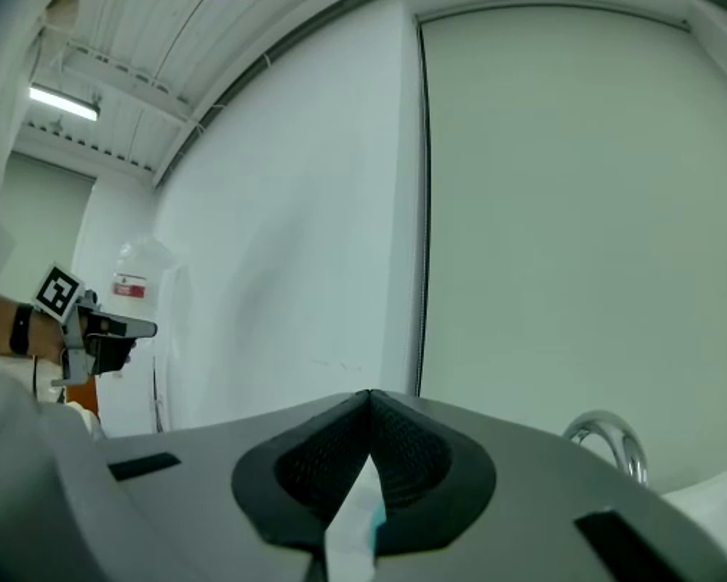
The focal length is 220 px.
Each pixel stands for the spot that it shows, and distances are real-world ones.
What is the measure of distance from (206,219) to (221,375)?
0.719 metres

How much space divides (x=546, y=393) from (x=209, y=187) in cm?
148.5

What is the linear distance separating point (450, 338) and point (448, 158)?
14.81 inches

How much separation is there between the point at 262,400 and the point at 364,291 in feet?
1.272

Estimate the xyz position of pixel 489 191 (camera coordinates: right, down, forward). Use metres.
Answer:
(0.241, -0.192, 0.358)

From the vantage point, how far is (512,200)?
1.092 ft

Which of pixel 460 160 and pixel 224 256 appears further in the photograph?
pixel 224 256

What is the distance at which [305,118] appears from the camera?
57.7 cm

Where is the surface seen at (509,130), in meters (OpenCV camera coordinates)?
(0.313, -0.351, 0.348)

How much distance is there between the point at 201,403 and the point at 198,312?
0.355m

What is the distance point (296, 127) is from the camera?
591 millimetres

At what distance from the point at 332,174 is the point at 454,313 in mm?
396

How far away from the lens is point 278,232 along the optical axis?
53.2 cm

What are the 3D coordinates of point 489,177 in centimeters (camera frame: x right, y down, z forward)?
(24.6, -22.5, 36.0)

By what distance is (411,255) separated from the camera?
0.375 meters

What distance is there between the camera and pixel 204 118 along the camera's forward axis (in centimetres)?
144.3

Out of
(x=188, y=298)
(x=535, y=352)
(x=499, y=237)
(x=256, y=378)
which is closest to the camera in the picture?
(x=535, y=352)

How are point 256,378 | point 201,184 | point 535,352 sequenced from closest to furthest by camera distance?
point 535,352
point 256,378
point 201,184

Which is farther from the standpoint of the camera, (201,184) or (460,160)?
(201,184)

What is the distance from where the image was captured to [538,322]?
11.13 inches

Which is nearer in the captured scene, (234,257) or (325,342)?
(325,342)

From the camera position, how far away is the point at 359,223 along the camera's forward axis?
0.398 metres

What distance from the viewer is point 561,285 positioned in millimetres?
273
